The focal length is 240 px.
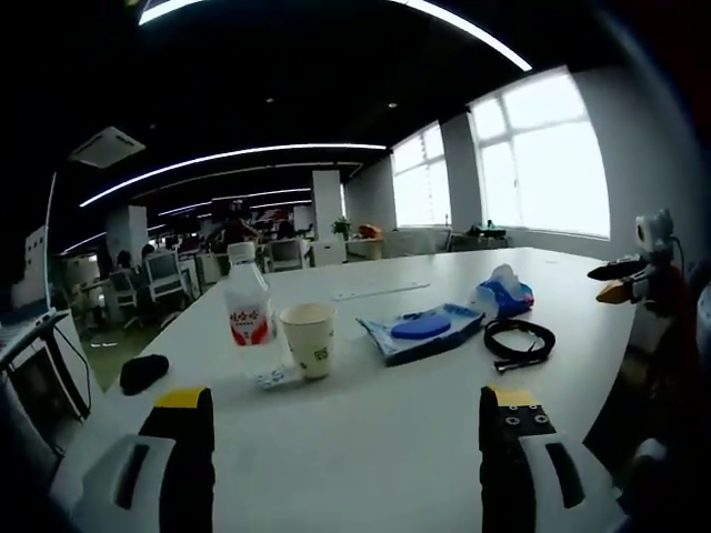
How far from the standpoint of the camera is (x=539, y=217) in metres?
1.789

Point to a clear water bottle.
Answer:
[248, 301]

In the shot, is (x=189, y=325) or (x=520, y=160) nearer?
(x=189, y=325)

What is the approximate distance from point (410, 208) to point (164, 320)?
4237mm

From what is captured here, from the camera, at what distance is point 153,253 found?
213.3 centimetres

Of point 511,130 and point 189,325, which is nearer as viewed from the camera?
point 189,325

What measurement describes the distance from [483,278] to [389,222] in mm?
4129

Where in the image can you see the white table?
[367, 444]

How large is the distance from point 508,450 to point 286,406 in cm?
23.7

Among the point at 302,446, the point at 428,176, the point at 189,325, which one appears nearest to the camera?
the point at 302,446

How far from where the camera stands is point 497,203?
2316 millimetres

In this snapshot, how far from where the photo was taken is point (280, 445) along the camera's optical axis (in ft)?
0.562

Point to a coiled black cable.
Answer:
(519,339)

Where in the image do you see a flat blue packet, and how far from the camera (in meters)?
(422, 329), 0.364 meters

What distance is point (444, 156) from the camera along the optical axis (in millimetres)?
2890

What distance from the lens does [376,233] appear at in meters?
3.388

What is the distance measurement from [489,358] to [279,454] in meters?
0.291

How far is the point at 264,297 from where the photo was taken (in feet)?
0.809

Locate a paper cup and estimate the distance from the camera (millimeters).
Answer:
(309, 339), 261 millimeters

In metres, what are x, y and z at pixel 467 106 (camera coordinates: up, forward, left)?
(2.302, 2.186, -1.496)

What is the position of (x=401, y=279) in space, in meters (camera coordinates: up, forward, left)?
(0.004, 0.808, -0.166)

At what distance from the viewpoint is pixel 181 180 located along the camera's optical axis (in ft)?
11.283

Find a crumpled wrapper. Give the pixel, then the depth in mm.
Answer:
(506, 294), 412 mm
